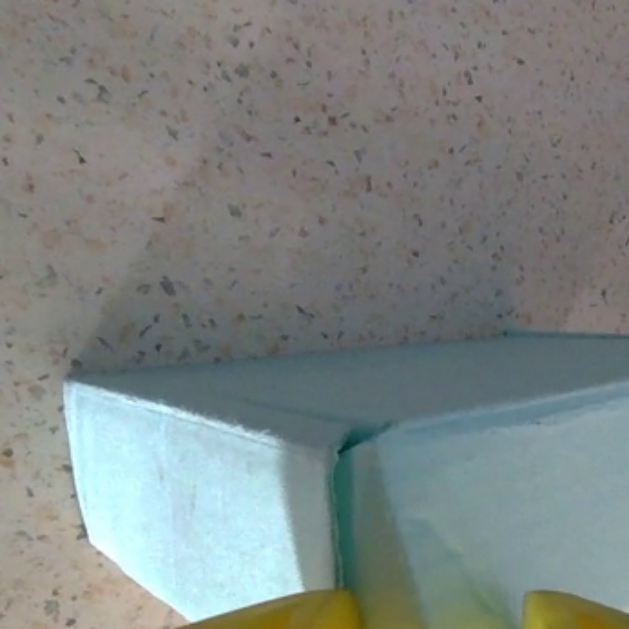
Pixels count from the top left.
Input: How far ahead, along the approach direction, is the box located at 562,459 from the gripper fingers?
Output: ~1 inch
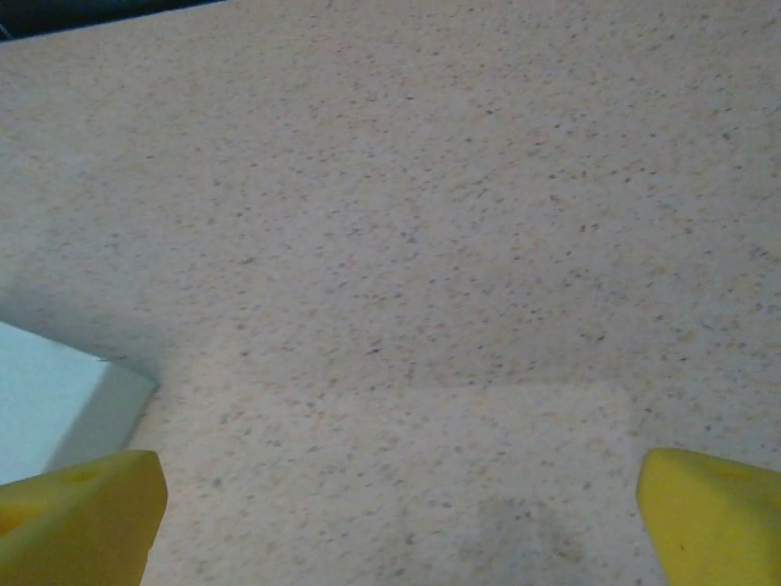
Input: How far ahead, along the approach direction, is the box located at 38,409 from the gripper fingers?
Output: ~5 inches
